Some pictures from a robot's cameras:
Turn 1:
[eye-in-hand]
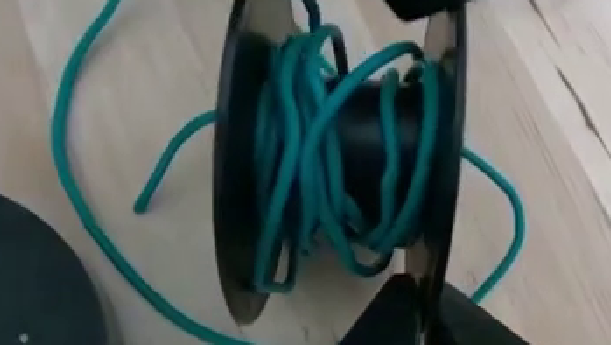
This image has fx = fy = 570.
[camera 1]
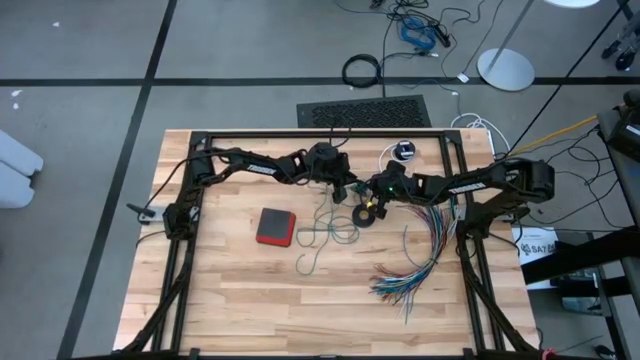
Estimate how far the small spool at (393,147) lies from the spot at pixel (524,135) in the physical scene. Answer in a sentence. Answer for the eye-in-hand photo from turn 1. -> Taking depth into account, the spot at pixel (524,135) and the small spool at (393,147) are 7.8 centimetres apart.
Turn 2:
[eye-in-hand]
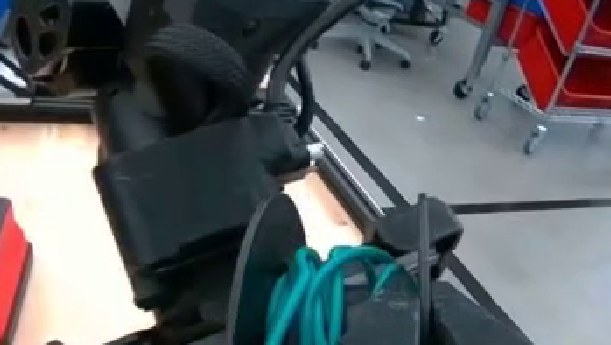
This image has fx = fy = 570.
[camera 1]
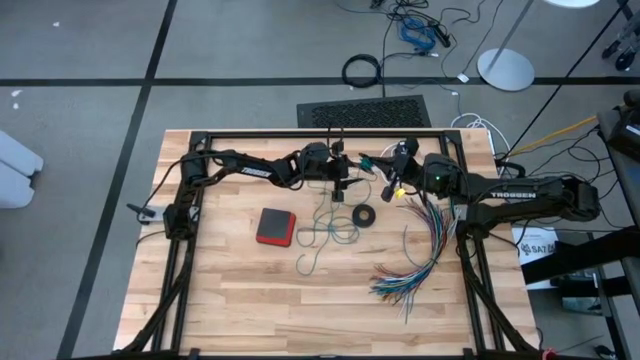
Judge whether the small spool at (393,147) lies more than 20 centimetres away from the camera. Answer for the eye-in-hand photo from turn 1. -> No.
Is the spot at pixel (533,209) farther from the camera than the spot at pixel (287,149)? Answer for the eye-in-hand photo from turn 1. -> Yes.
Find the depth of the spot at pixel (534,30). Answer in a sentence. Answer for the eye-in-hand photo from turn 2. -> The scene depth at the spot at pixel (534,30) is 301.6 centimetres.
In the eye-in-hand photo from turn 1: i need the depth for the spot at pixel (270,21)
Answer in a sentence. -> The spot at pixel (270,21) appears at a camera distance of 11.1 centimetres.
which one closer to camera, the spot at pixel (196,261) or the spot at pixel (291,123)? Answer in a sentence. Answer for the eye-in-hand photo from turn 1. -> Of the spot at pixel (196,261) and the spot at pixel (291,123), the camera is closer to the spot at pixel (291,123).
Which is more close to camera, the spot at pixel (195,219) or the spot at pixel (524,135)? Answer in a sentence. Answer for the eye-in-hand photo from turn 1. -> Looking at the spot at pixel (195,219) and the spot at pixel (524,135), the camera sits closer to the spot at pixel (195,219).
